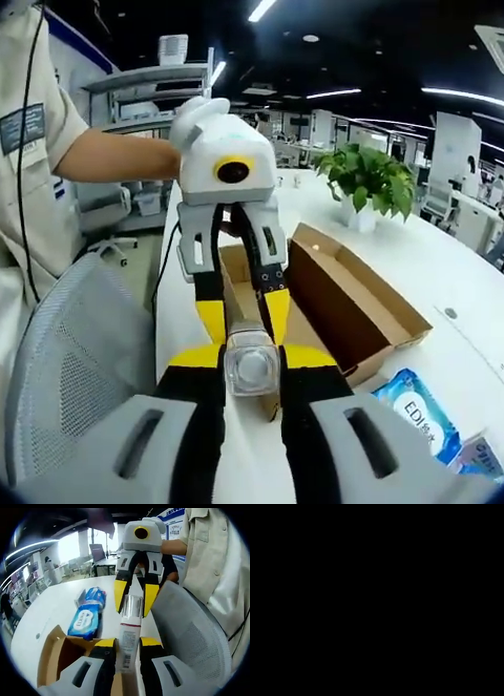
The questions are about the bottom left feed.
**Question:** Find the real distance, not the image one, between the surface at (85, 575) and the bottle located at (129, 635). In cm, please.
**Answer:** 271.5 cm

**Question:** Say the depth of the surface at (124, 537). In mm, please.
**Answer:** 118 mm

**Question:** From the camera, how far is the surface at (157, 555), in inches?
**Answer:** 5.4 in

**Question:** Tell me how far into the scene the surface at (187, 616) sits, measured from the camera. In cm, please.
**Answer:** 21.8 cm

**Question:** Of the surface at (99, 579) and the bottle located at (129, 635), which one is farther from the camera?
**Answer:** the surface at (99, 579)

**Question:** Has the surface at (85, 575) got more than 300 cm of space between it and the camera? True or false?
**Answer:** false

